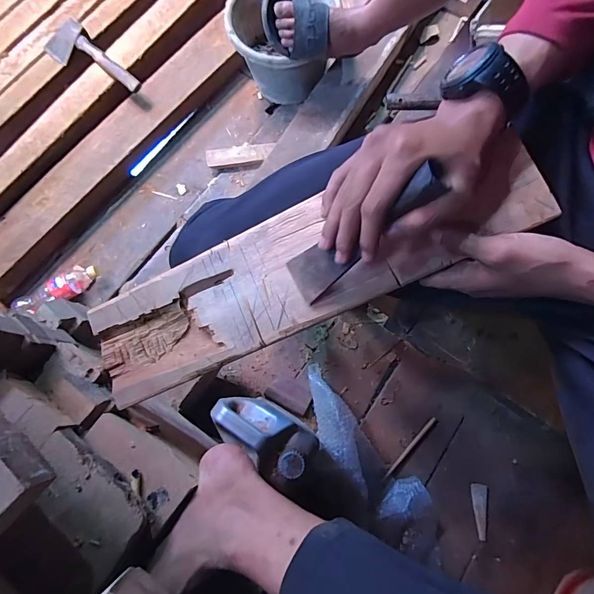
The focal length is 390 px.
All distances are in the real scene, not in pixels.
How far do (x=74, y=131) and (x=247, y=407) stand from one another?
0.82 metres

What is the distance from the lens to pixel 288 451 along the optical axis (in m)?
0.66

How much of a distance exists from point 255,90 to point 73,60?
0.47 meters

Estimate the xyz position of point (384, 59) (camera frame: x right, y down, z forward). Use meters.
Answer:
(0.238, -0.650, 1.071)

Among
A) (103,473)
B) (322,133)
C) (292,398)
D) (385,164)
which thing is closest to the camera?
(385,164)

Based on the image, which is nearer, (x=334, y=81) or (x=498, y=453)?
(x=498, y=453)

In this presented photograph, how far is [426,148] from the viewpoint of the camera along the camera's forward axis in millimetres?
278

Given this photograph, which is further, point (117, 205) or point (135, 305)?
point (117, 205)

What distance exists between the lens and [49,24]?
3.369 ft

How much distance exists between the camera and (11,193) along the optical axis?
943mm

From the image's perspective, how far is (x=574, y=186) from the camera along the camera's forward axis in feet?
1.12

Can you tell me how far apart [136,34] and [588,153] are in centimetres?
112.9

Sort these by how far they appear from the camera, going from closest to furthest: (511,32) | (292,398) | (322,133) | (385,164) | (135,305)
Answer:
(385,164) < (511,32) < (135,305) < (292,398) < (322,133)

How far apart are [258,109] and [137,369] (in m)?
0.93

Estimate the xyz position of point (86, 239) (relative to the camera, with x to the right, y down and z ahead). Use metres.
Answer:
(-0.551, -0.150, 1.025)

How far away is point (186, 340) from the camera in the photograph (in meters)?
0.43

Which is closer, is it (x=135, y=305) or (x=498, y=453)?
(x=135, y=305)

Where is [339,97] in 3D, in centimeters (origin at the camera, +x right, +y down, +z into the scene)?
(11.0, -51.9, 101.9)

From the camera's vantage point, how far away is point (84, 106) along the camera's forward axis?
98.7cm

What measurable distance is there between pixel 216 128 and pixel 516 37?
0.93m

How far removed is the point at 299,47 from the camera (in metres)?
0.88

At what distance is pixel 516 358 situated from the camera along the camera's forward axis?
0.47 meters

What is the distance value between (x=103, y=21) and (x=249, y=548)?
125.4 cm
